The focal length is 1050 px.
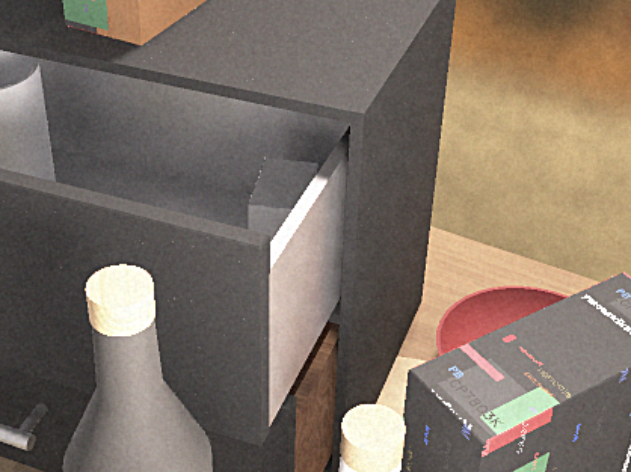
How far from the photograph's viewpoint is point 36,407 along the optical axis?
70.1 cm

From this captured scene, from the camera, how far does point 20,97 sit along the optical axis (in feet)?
2.256

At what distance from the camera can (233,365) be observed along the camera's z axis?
54.9 cm

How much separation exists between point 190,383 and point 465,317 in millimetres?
366

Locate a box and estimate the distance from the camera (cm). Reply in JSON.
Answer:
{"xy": [545, 436], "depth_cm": 55.6}

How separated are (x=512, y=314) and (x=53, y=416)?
39.6cm

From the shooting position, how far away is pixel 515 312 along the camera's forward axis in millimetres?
895

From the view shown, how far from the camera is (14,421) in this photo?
72.8cm

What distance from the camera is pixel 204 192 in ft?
2.534

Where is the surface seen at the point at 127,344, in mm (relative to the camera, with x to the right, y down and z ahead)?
(-85, 49, 470)

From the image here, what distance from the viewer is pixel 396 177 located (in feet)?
2.297

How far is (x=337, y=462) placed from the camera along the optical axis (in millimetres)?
753

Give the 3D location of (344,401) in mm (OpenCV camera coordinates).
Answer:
(20, 113, 714)

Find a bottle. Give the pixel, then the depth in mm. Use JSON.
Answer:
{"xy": [136, 450], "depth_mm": 498}
